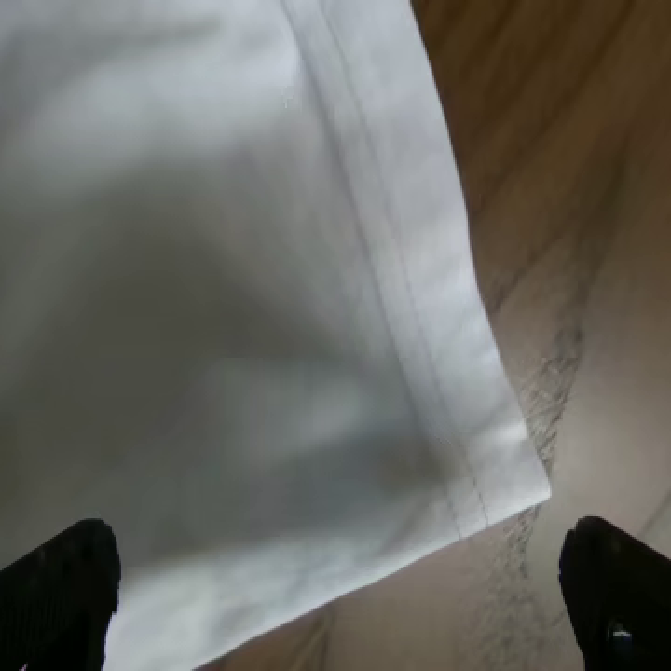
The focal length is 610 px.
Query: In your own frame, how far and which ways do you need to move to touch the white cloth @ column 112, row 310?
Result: Shift 0.039 m to the left, 0.030 m up and 0.026 m forward.
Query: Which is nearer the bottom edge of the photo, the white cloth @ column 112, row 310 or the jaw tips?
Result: The jaw tips are nearer the bottom of the photo than the white cloth @ column 112, row 310.
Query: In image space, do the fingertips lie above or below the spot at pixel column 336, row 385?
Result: In the picture, the fingertips are below the spot at pixel column 336, row 385.
